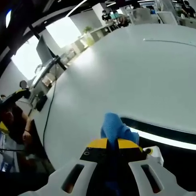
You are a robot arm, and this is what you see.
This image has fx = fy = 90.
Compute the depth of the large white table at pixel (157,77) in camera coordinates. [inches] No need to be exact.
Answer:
6 inches.
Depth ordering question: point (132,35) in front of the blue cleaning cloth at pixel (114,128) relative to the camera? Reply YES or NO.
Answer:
NO.
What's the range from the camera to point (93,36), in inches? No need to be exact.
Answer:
119 inches.
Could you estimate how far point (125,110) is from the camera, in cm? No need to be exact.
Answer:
16 centimeters.
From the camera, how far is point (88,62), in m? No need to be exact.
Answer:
0.40 meters.
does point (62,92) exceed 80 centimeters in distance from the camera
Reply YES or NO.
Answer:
NO.
